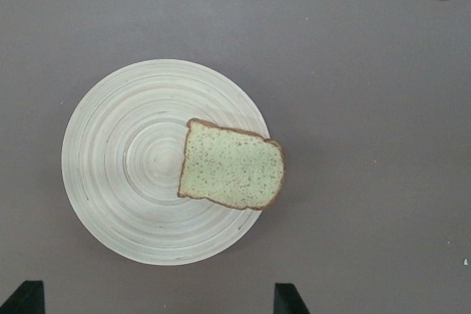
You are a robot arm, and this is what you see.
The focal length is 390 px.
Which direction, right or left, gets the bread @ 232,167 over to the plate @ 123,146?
Left.

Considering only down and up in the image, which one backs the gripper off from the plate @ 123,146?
Down.

